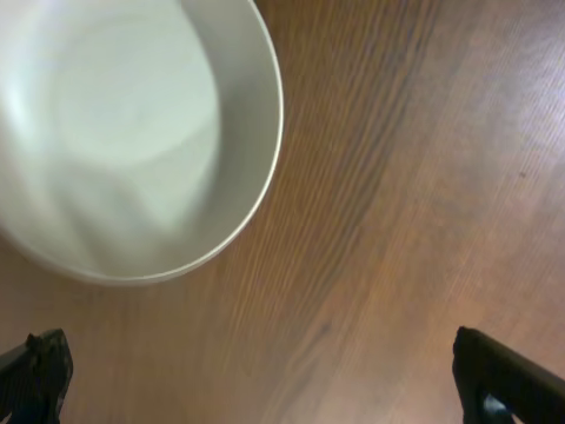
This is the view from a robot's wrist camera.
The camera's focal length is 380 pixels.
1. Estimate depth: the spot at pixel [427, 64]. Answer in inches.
I'd estimate 9.0 inches.
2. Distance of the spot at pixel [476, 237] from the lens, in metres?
About 0.259 metres.
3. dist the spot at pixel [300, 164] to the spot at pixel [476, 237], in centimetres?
My estimate is 12.4 centimetres.
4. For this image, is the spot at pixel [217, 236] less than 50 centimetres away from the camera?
yes
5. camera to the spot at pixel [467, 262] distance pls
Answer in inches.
Roughly 10.4 inches.
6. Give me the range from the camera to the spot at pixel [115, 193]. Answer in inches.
That's 10.2 inches.
